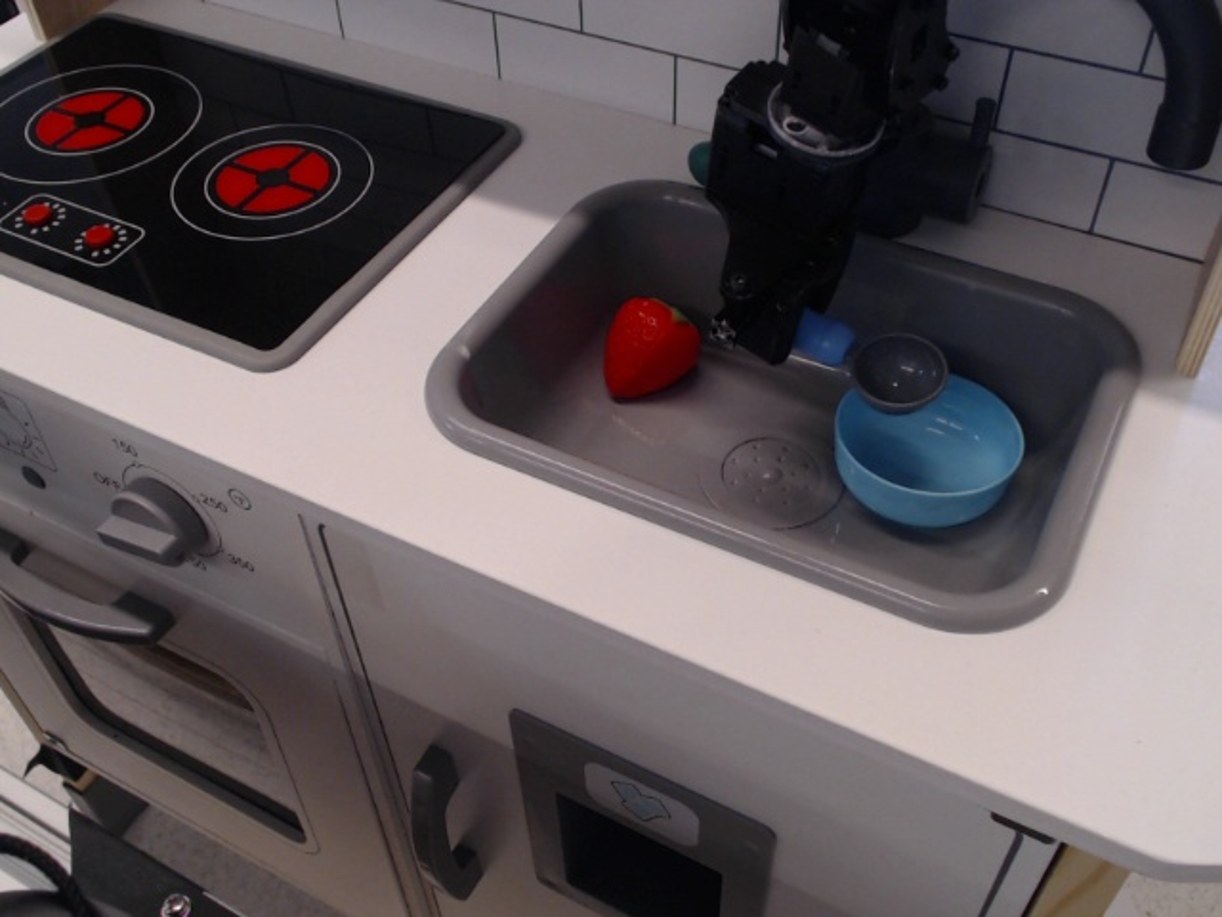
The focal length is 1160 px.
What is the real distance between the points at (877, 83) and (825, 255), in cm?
9.8
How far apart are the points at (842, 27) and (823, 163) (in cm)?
4.3
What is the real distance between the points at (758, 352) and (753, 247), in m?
0.062
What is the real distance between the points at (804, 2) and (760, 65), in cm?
3.6
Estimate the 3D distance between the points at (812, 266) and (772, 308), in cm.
4.8
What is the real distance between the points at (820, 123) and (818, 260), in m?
0.090
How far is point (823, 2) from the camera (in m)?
0.367
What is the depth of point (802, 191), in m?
0.401
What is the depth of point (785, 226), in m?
0.418
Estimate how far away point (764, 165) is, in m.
0.403
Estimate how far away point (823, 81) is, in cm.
36.7
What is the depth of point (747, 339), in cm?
46.6
